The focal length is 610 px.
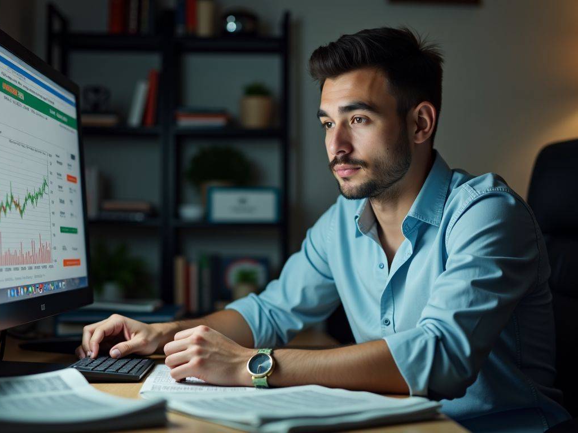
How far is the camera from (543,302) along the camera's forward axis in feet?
3.90

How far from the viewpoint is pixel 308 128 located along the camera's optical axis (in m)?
3.06

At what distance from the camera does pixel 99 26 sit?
3.00 m

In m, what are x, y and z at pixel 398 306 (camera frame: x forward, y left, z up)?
(1.27, -0.23, -0.19)

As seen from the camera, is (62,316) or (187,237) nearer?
(62,316)

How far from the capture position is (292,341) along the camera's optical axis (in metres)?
1.65

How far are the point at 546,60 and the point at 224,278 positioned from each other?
78.3 inches

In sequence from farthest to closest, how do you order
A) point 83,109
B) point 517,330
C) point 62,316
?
point 83,109 → point 62,316 → point 517,330

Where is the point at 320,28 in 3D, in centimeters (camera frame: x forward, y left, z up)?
(306, -16, 94)

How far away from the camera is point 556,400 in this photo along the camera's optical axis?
1.22 meters

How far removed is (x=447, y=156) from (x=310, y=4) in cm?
103

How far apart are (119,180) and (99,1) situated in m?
0.88

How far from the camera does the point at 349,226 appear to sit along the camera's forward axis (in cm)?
148

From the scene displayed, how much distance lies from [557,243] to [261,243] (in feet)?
5.92

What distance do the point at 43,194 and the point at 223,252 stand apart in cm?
206

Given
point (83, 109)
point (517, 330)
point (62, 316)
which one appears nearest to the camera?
point (517, 330)

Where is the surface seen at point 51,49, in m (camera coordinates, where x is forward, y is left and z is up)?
(2.80, 1.08, 0.76)

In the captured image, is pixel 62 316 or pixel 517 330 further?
pixel 62 316

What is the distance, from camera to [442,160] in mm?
1372

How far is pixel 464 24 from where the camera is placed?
3103 millimetres

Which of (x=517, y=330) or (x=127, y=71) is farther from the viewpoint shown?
(x=127, y=71)

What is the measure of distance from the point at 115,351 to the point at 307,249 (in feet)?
2.03

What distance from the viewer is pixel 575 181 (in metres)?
1.42
